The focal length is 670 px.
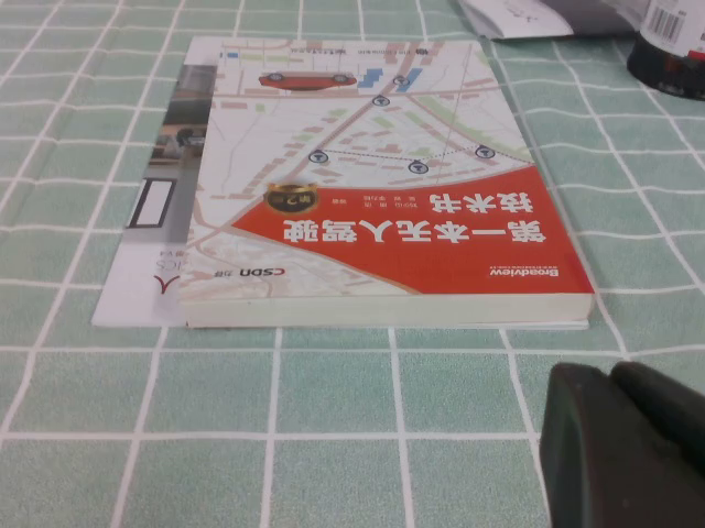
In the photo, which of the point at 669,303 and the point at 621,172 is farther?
the point at 621,172

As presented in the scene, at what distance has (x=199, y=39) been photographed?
49.7 centimetres

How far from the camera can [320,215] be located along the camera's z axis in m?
0.319

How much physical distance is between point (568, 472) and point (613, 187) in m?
0.302

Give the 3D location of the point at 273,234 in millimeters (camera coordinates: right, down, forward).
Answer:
(-33, -17, 307)

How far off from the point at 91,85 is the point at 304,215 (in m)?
0.215

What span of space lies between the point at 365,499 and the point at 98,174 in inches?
9.33

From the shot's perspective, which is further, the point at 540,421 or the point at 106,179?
the point at 106,179

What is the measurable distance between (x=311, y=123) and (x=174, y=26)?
0.669 feet

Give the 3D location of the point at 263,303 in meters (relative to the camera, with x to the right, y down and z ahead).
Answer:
(-0.034, 0.013, 0.280)

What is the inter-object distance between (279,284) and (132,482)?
0.315 feet

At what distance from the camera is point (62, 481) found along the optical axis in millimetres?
234

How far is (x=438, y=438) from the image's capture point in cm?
25.1

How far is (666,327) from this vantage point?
29.5 centimetres

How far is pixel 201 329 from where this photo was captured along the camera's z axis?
0.287 m

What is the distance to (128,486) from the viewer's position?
0.233 m

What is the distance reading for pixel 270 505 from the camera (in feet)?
0.754

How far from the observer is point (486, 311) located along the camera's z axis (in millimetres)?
289

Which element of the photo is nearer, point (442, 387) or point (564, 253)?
point (442, 387)

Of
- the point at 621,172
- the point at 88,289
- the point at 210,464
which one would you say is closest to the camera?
the point at 210,464

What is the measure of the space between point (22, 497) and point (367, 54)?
33.5cm

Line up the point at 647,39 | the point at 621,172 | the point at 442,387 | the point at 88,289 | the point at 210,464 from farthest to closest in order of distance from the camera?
the point at 647,39 > the point at 621,172 > the point at 88,289 > the point at 442,387 > the point at 210,464

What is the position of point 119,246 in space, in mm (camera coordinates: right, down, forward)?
(-109, -12, 324)
